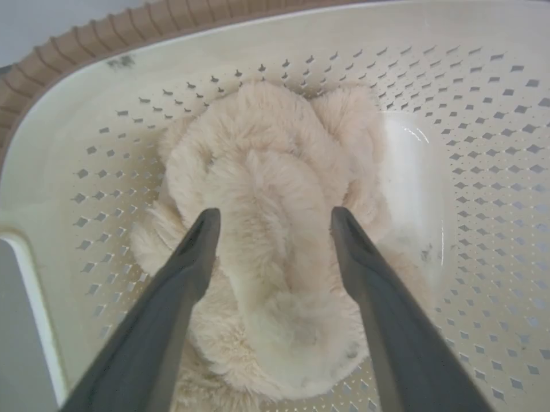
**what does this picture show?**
a gripper's two dark fingers are reaching over a fluffy, pale beige item lying in a cream plastic basket with small holes.

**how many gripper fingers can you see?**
there are two gripper fingers in view.

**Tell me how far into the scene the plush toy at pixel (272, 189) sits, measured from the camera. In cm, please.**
12.8 cm

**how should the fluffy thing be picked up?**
pinch a raised fold gently and lift

